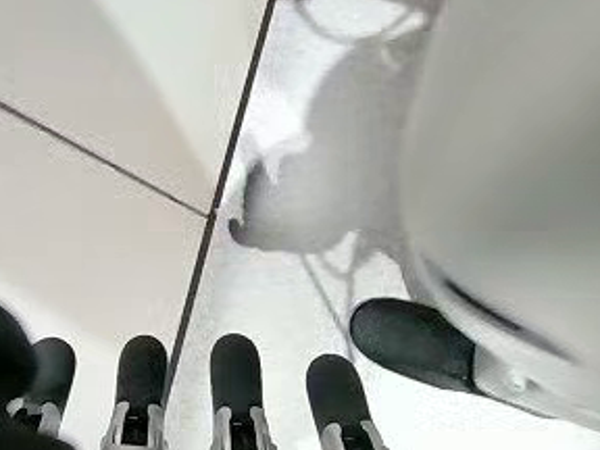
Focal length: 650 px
- which of point (x=184, y=240) and point (x=226, y=228) does the camera see from farther away
Answer in a sentence.
- As for point (x=184, y=240) and point (x=226, y=228), the farther away is point (x=226, y=228).
- Depth of point (x=92, y=311) from the viewer in cm? Answer in a sentence.
- From where the picture was taken, point (x=92, y=311) is about 40.1 cm away.
- Please tell me the depth of point (x=511, y=434) as seen from the camera. I need it in cm. Answer in a sentence.
- The range from the camera to point (x=511, y=434) is 63.8 cm.
- i need the depth for point (x=501, y=415)
I need it in cm. Answer in a sentence.
- The image puts point (x=501, y=415) at a depth of 64.1 cm.
- I'd like the distance from the camera to point (x=351, y=223). I need it in cm. Answer in a sentence.
- From the viewpoint of this photo, point (x=351, y=223) is 66.1 cm away.
- Distance of point (x=390, y=113) from the lens in cm? Answer in a sentence.
- In this image, the depth of point (x=390, y=113) is roughly 67.0 cm.
- Between point (x=501, y=415) and point (x=226, y=228), what's the distance in cm? Answer in a sentence.
- The straight-line distance between point (x=501, y=415) and point (x=226, y=228) is 30.1 cm.
